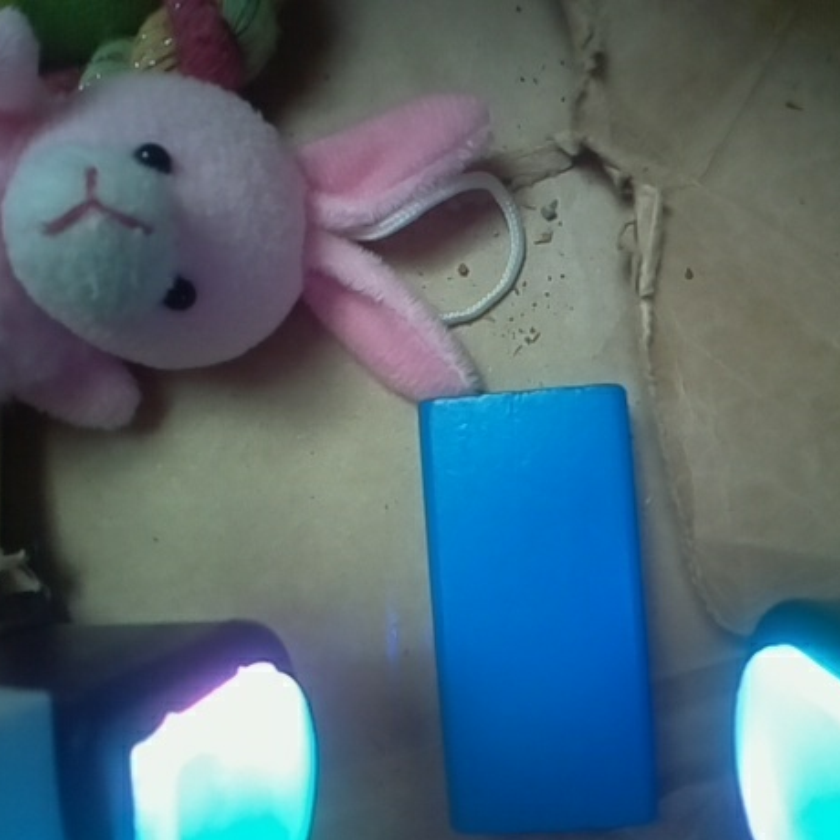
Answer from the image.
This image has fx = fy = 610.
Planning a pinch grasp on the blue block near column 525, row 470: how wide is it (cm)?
approx. 2.9 cm
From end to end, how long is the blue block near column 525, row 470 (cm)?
approx. 6.1 cm
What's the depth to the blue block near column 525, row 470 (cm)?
approx. 8.4 cm
